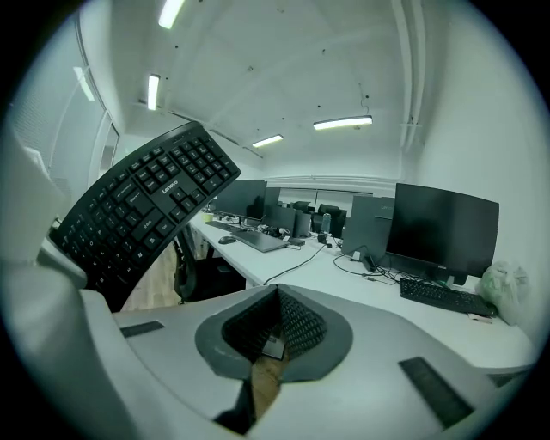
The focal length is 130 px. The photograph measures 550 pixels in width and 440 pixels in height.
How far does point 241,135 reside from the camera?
13.323 feet

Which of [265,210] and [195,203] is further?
[265,210]

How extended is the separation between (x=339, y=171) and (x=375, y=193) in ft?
3.700

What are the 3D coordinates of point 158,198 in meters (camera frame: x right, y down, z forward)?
(-0.161, -0.030, 0.141)

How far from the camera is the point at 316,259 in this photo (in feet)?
2.264

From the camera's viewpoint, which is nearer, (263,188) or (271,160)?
(263,188)

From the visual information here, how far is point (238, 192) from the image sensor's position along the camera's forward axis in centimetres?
120.6

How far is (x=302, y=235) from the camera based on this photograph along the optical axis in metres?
1.171

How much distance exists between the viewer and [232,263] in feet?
1.822

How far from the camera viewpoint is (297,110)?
261.1 cm

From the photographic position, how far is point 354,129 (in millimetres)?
2553

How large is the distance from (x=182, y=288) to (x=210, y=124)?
4742 mm

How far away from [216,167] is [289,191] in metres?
4.692

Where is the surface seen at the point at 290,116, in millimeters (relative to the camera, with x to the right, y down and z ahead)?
(376, -2716, 2861)

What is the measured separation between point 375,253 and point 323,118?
350.3 centimetres

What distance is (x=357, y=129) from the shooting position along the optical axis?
87.19 inches

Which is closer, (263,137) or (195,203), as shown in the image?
(195,203)
